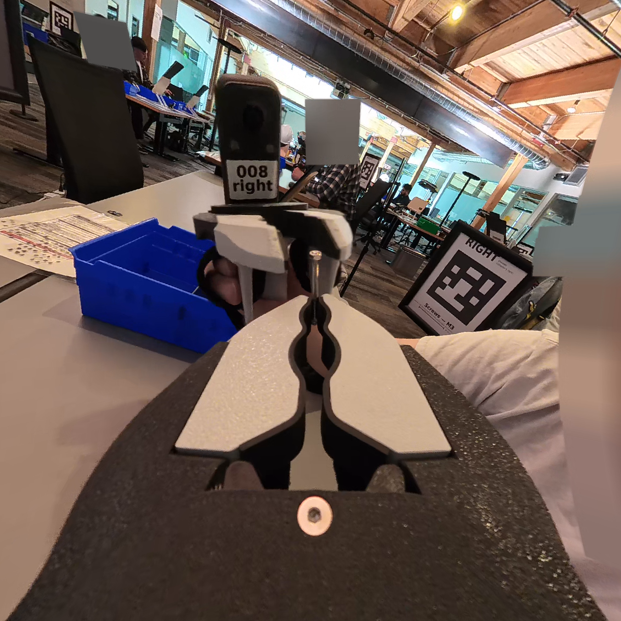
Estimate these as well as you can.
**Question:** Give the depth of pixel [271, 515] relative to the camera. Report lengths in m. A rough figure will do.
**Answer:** 0.05 m.

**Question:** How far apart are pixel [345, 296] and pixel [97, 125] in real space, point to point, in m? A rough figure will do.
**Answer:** 2.12 m.

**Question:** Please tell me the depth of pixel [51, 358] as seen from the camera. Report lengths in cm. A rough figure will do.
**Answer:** 34 cm.

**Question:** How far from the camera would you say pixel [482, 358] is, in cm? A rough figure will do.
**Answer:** 37 cm.

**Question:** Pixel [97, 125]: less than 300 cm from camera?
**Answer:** Yes.

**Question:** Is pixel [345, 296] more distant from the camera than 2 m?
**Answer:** Yes.

